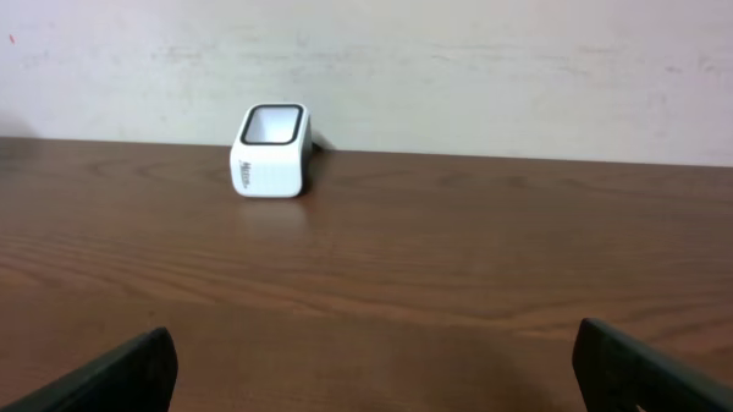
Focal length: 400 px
How far does the white scanner lie from the point of view of this shot? Answer in a sentence.
The white scanner sits about 0.461 metres away.
The white scanner, relative to the gripper: left side or right side? Tell me briefly.
Left, I think.
